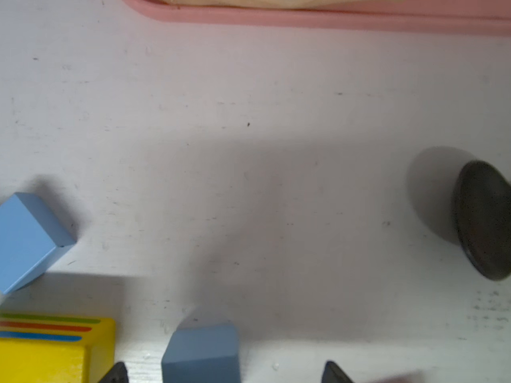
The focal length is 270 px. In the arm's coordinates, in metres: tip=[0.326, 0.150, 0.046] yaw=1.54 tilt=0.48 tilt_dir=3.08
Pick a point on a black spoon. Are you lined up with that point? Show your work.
Black spoon: pixel (485, 221)
Where the gripper would land: (225, 363)
Gap right in the image ≈ 0.114 m
Gap up in the image ≈ 0.053 m
Image right, in the arm's axes = (cos(yaw), sin(yaw)) = (cos(1.54), sin(1.54)) = (0.031, 1.000)
Image up, in the arm's axes = (-sin(yaw), cos(yaw)) = (-1.000, 0.031)
Move = gap right · image right + gap up · image up = 0.114 · (0.031, 1.000) + 0.053 · (-1.000, 0.031) = (-0.049, 0.116) m
Goal = tip + move = (0.326, 0.150) + (-0.049, 0.116) = (0.277, 0.266) m
Length of the move = √((-0.049)² + 0.116²) = 0.126 m
Lined up (within 0.02 m)? 0.126 ≥ 0.02, so no
